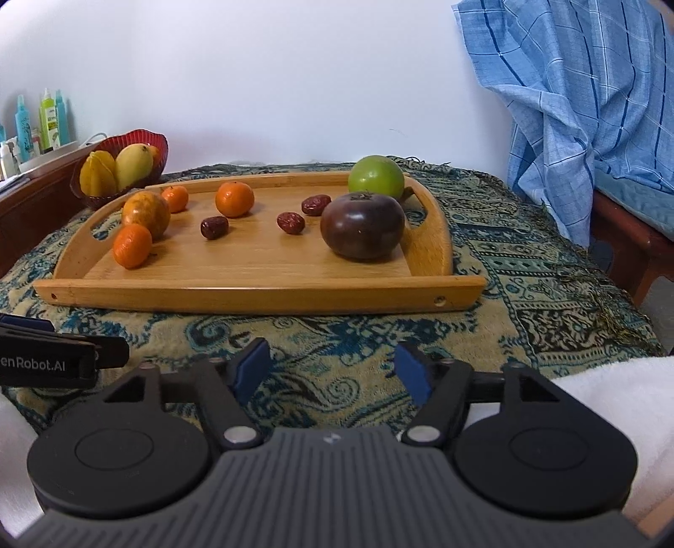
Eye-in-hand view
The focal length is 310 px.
Prompt: What's the camera's distance to the surface at column 572, row 369?
Response: Approximately 152mm.

Prompt: What's the camera's distance to the surface at column 71, row 343?
Response: Approximately 103mm.

Prompt: What's the camera's distance to the surface at column 346, row 285?
Response: Approximately 187mm.

Prompt: What's the camera's distance to the surface at column 262, row 317?
Response: Approximately 202mm.

Prompt: What's the camera's distance to the surface at column 297, row 404?
Response: Approximately 152mm.

Prompt: What's the camera's distance to the surface at column 384, row 274?
Response: Approximately 229mm.

Prompt: Compute the depth of the surface at column 146, row 134 in camera coordinates.
Response: The camera is 544mm from the surface at column 146, row 134.

